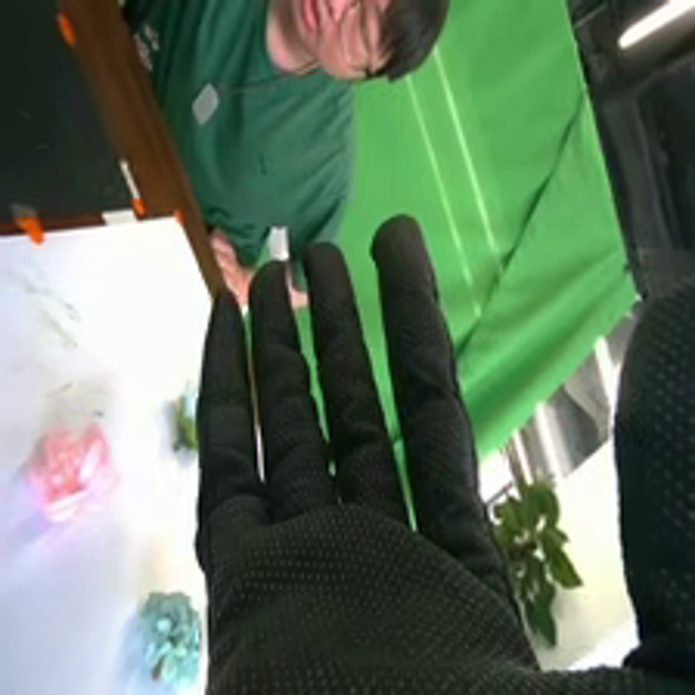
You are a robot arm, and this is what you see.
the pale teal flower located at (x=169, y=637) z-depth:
8.6 in.
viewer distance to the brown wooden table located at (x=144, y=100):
17.3 in.
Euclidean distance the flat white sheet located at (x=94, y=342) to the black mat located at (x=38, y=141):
4.0 in.
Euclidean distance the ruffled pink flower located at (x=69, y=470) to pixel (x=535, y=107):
58.0 in.
